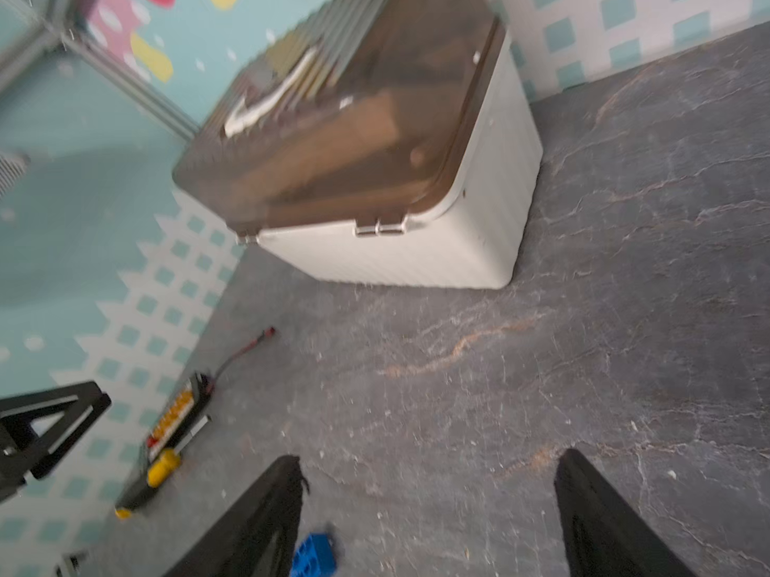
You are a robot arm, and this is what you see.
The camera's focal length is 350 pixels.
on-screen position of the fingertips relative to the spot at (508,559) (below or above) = Above.
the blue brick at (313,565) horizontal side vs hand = Left.
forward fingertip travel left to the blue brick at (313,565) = 4.1 inches.
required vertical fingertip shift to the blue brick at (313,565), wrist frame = Down 9.7 inches.
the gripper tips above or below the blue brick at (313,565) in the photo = Above.
